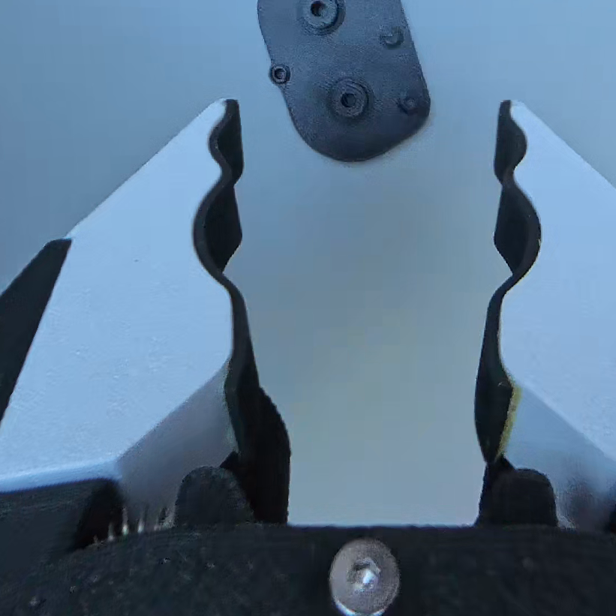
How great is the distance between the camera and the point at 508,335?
0.077 meters

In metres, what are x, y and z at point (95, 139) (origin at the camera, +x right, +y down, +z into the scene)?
(-0.073, -0.061, 0.213)

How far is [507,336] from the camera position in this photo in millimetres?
77

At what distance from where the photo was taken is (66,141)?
0.215m

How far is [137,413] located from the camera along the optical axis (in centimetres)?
7.5

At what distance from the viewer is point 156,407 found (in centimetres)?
7.5

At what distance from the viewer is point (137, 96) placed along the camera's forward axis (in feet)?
0.668

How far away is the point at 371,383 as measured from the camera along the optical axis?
230 mm

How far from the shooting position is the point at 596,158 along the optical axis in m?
0.182

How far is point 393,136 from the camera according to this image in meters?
0.189

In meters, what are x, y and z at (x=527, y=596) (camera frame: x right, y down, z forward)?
(0.018, 0.022, 0.055)
